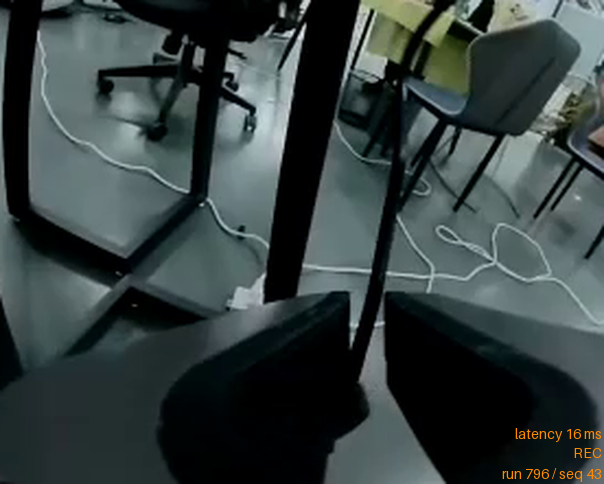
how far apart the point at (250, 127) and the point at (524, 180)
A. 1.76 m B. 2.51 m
A.
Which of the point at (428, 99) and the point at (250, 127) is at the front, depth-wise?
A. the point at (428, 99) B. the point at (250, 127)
A.
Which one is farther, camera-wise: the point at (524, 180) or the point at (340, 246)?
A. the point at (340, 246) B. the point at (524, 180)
B.
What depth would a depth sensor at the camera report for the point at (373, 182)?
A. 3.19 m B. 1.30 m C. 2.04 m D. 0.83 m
B.
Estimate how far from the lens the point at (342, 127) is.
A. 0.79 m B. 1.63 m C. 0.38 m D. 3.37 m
B.
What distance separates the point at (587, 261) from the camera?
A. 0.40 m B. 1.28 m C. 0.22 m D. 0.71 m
B.
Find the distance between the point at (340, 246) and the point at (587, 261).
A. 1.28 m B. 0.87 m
A.
